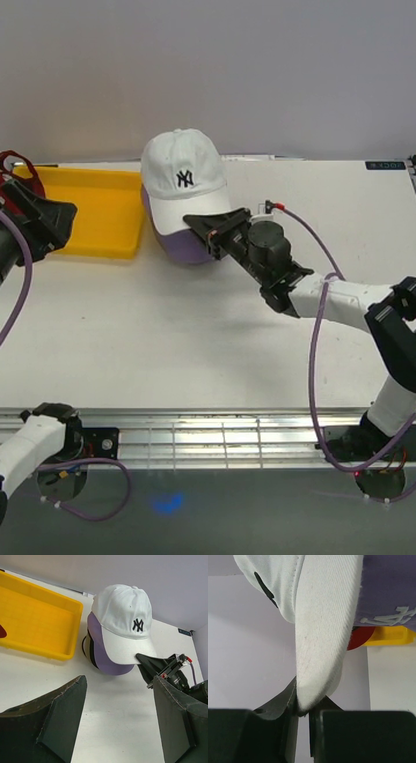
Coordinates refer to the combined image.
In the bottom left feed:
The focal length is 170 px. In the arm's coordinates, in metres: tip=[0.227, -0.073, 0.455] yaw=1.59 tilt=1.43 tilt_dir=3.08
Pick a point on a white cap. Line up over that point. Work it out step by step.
White cap: pixel (124, 620)
Going straight down, the gripper lands at: (44, 732)
Gap right in the image ≈ 0.107 m
Gap up in the image ≈ 0.265 m
Image right, in the arm's axes = (cos(yaw), sin(yaw)) = (cos(1.59), sin(1.59)) = (-0.019, 1.000)
Image up, in the arm's axes = (-sin(yaw), cos(yaw)) = (-1.000, -0.019)
Move = gap right · image right + gap up · image up = 0.107 · (-0.019, 1.000) + 0.265 · (-1.000, -0.019) = (-0.267, 0.102) m
Target = tip + move = (0.227, -0.073) + (-0.267, 0.102) = (-0.040, 0.029) m
Length of the move = √((-0.267)² + 0.102²) = 0.286 m
Lined up before the move (within 0.02 m)? 0.286 ≥ 0.02, so no
